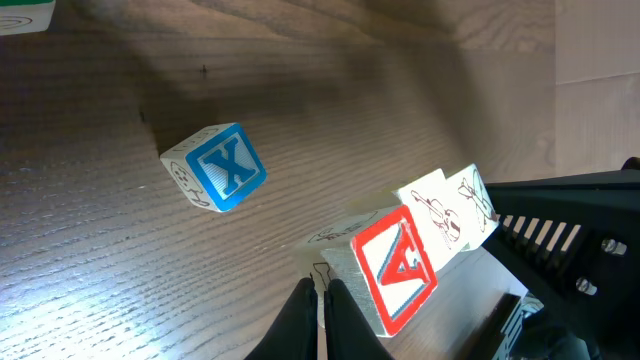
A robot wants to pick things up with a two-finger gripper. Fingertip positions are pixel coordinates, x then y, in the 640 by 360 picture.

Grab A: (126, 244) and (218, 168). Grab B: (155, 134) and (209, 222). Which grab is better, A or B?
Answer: B

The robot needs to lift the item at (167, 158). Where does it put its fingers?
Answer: [[203, 225], [226, 112]]

